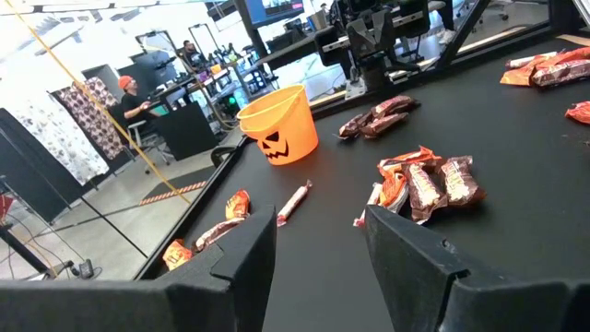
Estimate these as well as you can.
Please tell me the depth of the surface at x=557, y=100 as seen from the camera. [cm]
Looks like 39.1 cm.
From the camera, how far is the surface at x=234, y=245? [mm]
Maybe 72 mm.
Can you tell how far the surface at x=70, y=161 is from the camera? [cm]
502.0 cm, roughly.
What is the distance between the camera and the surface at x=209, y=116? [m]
4.724 m, roughly.
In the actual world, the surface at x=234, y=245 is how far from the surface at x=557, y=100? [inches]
Somewhere around 19.4 in.
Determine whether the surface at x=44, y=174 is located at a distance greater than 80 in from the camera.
Yep
